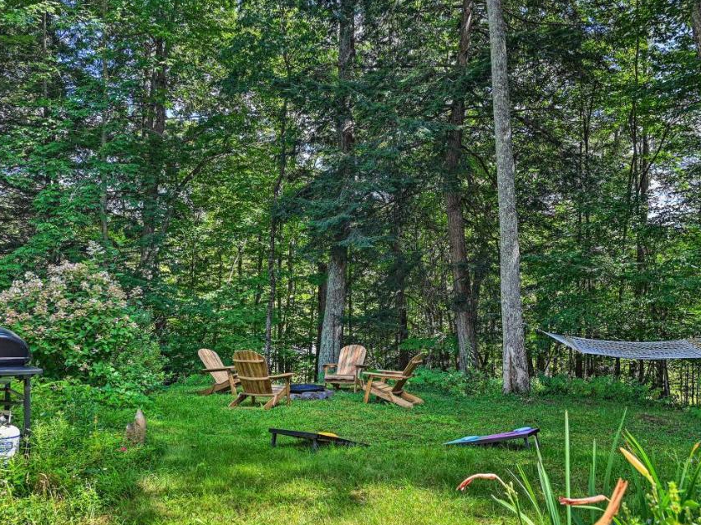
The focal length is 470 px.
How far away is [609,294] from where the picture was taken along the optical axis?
1059 cm

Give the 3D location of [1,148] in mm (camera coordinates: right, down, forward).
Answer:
(-7253, -2390, 10147)

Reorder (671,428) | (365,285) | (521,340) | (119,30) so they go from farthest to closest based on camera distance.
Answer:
(365,285)
(119,30)
(521,340)
(671,428)

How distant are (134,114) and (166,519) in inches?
473

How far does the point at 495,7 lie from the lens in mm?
7865

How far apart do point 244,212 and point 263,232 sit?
76 centimetres

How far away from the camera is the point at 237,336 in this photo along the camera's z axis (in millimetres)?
12901

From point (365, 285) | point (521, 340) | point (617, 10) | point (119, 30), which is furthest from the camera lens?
point (365, 285)

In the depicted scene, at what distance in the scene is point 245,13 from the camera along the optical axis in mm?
11308

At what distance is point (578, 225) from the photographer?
35.1 feet

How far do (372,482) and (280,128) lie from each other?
1063 centimetres

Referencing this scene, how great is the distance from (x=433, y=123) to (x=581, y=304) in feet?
16.8

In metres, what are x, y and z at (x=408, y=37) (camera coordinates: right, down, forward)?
(1.31, -4.95, 10.36)

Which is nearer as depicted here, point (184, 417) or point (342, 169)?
point (184, 417)

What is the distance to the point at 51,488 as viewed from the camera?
309cm

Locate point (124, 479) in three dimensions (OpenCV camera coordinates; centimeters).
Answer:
(-157, 151, 338)

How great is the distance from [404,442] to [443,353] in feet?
36.1

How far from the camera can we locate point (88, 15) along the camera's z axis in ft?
35.2

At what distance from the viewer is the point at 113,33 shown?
11.2 meters

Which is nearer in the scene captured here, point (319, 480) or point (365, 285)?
point (319, 480)

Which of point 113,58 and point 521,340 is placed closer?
point 521,340

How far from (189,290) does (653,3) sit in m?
11.7

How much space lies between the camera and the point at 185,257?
45.6ft
